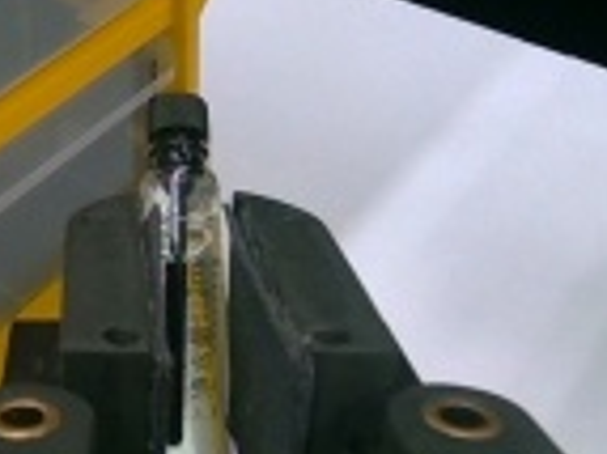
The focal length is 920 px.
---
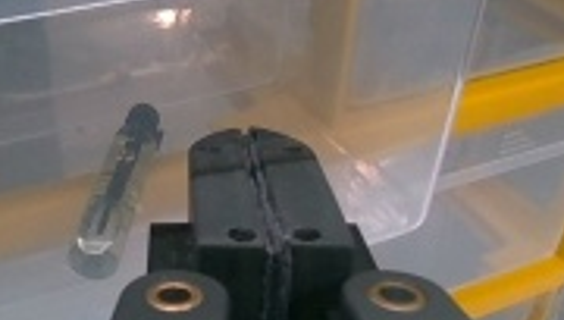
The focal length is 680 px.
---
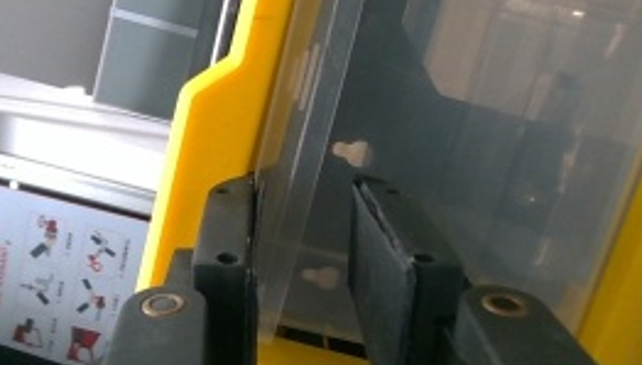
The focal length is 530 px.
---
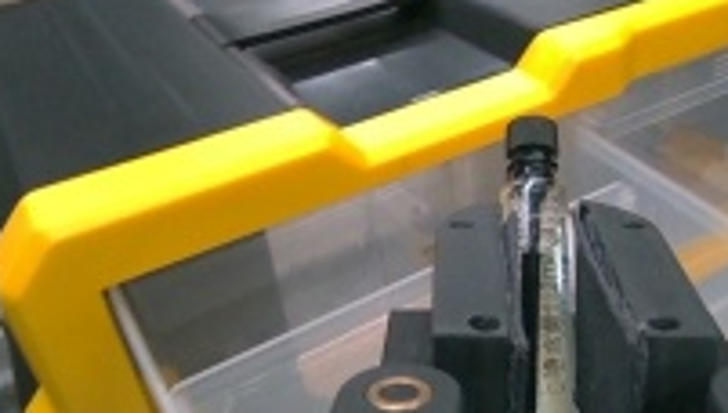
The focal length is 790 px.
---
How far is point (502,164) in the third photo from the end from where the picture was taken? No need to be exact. Approximately 9 in.
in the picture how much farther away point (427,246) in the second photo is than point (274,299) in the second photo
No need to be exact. Approximately 6 in.
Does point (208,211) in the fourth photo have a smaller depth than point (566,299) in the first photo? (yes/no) Yes.
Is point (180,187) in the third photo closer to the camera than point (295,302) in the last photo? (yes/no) Yes.
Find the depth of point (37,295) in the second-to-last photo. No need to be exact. Approximately 50 in.
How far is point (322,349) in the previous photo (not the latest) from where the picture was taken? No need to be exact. Approximately 4 in.
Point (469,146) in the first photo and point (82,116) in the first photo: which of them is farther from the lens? Point (469,146) in the first photo.
